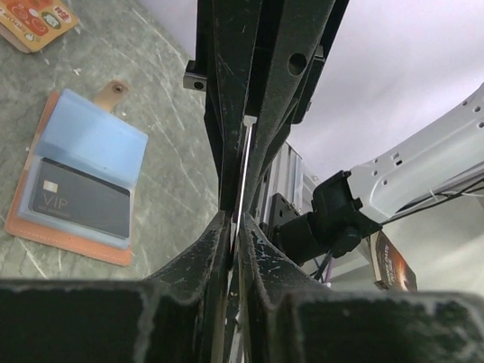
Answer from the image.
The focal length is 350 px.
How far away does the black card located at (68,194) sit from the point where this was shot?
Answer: 293 mm.
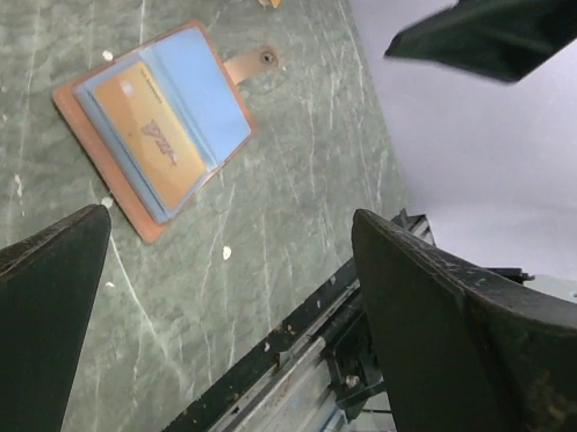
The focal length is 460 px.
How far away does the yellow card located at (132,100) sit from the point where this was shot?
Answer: 277 mm.
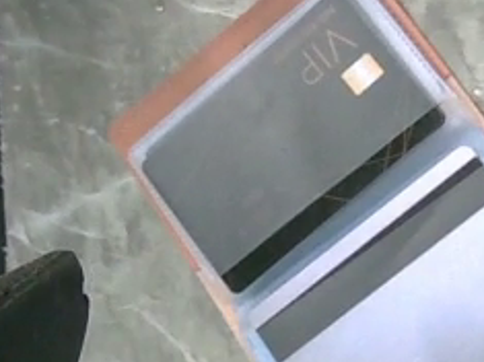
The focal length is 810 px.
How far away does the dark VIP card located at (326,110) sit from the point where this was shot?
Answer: 248 mm.
